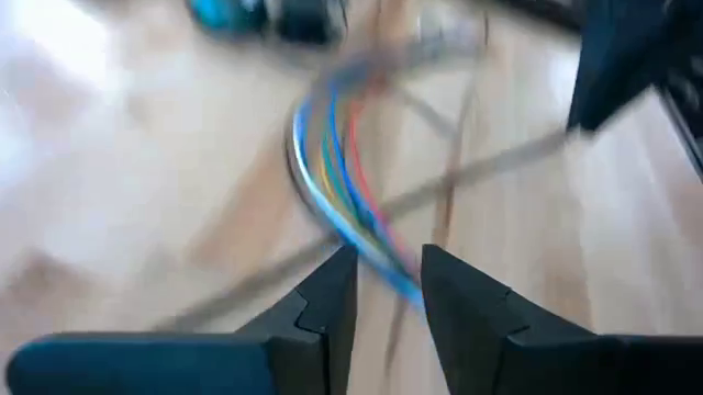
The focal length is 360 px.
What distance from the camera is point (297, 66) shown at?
26.9 centimetres

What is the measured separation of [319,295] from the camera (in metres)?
0.071

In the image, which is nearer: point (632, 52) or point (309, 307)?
point (309, 307)

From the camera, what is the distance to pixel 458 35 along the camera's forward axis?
0.381 meters

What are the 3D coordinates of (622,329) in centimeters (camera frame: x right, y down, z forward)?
(15.9, 7.6, 20.8)

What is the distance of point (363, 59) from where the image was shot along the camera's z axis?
300 millimetres

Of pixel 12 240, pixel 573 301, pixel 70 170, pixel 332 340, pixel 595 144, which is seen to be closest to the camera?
pixel 332 340

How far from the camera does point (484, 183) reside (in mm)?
250

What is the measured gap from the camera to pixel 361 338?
0.538 feet

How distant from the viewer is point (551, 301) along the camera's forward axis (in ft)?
0.677

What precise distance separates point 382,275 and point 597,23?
0.569 feet

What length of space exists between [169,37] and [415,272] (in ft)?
0.760

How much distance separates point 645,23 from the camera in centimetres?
17.6

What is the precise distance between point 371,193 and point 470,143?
0.346 ft

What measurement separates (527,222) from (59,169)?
27.1cm

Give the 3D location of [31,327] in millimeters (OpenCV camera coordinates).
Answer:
(-121, 47, 132)

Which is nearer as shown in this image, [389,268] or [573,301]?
[389,268]

